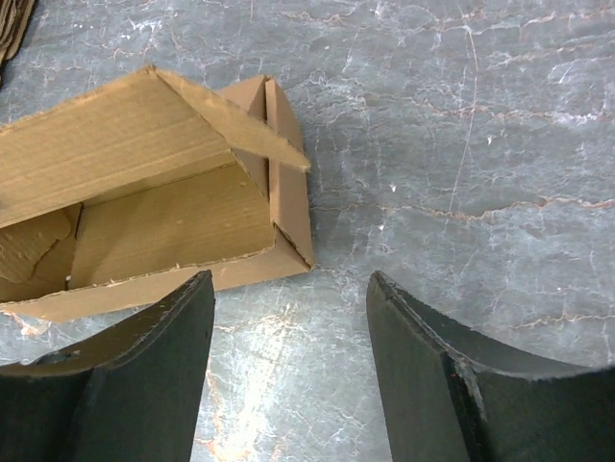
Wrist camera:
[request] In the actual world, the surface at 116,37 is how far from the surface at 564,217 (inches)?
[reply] Approx. 13.9 inches.
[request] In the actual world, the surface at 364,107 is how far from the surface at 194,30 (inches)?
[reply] Approx. 6.1 inches.
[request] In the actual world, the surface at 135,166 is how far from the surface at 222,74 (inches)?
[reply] Approx. 6.6 inches.
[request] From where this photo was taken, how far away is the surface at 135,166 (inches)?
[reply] Approx. 6.1 inches.
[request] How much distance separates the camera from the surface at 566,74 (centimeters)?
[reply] Approx. 22.7 centimeters.
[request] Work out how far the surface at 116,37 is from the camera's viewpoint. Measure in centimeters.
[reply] Approx. 34.1 centimeters.
